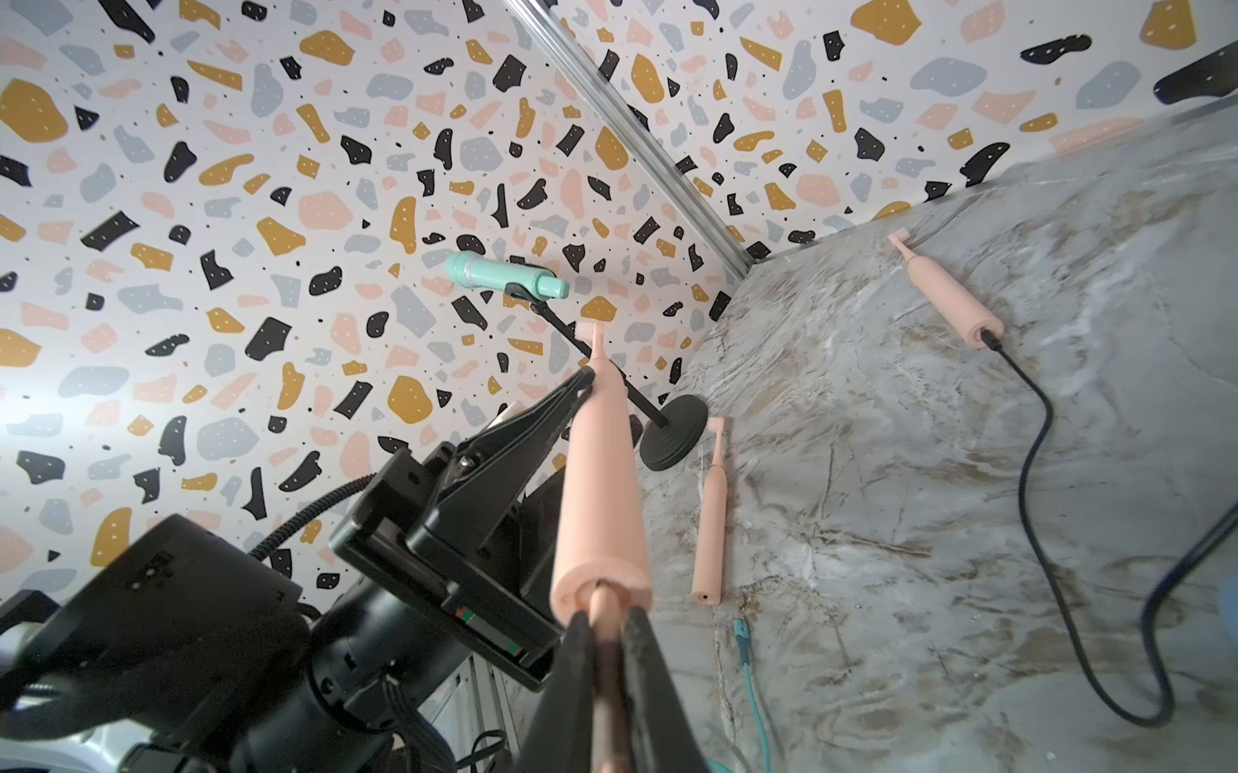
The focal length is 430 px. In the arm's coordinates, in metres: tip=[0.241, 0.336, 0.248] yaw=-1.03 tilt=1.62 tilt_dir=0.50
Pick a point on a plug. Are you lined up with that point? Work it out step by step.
Plug: pixel (605, 595)
Where the gripper would land if lowered straight down: (612, 631)
Error right in the picture ~ 0.004 m
Error up in the picture ~ 0.002 m
Picture right, in the arm's axes = (cos(yaw), sin(yaw)) = (cos(-1.03), sin(-1.03)) = (0.515, -0.857)
Picture up, in the arm's axes = (-sin(yaw), cos(yaw)) = (0.857, 0.515)
Move = error right * picture right + error up * picture up = 0.004 * (0.515, -0.857) + 0.002 * (0.857, 0.515) = (0.004, -0.002) m
Goal = tip + move = (0.241, 0.336) + (0.004, -0.002) = (0.245, 0.334) m
Distance to move = sqrt(0.004**2 + (-0.002)**2) = 0.004 m
Lined up (within 0.02 m)? 0.004 < 0.02, so yes
